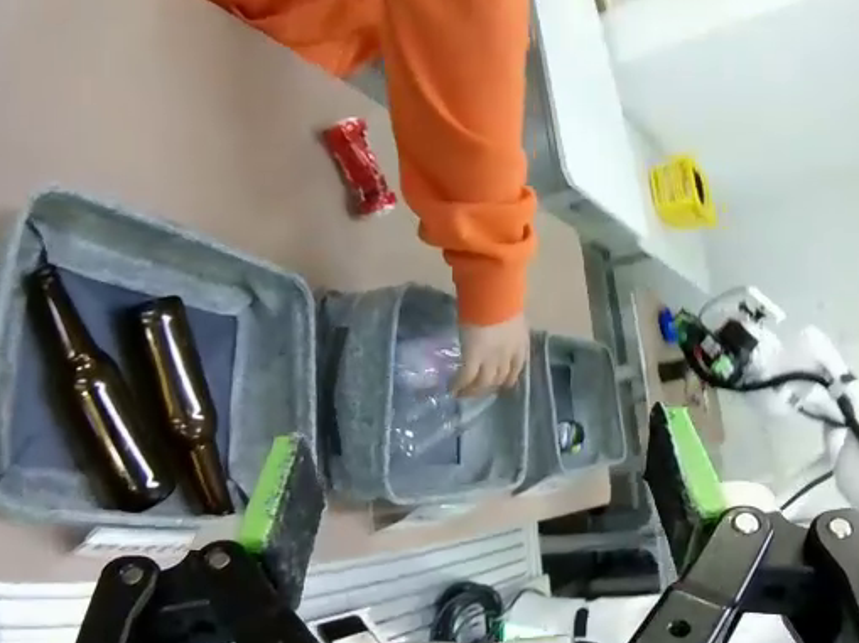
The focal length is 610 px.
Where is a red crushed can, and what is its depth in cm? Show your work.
Pixel: (360, 166)
Endpoints: (338, 123), (375, 213)
Size in pixels = sqrt((375 - 338)^2 + (213 - 123)^2) = 97 px
Actual size: about 11.9 cm
Depth = focal length * actual size / size in pixels = 610 * 11.9 / 97 = 74.8 cm
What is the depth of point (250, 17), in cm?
68.7
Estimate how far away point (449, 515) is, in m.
0.72
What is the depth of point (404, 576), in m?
0.85
